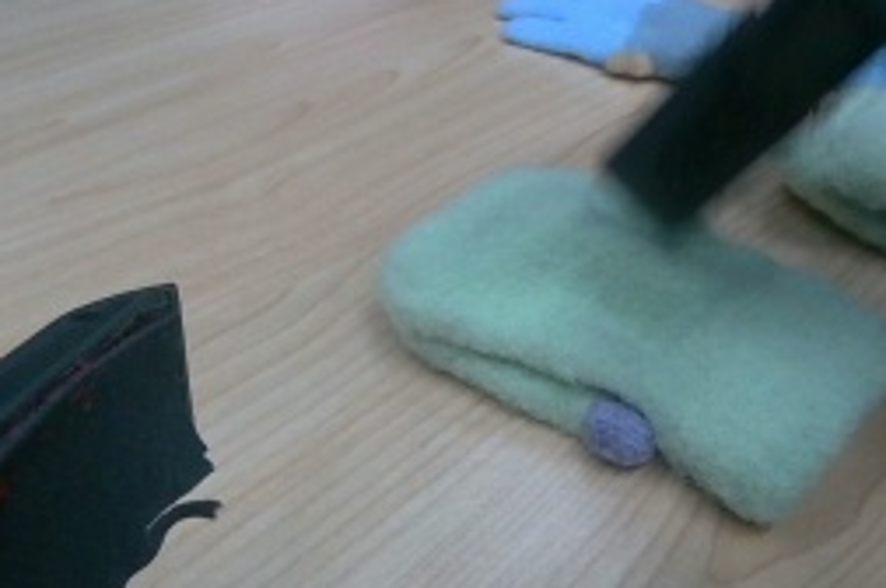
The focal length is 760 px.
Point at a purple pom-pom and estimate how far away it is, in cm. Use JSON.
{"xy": [618, 425], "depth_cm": 15.8}
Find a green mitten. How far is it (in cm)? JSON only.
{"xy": [635, 337], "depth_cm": 16.4}
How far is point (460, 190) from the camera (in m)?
0.248
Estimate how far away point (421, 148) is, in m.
0.269
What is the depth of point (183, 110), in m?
0.299
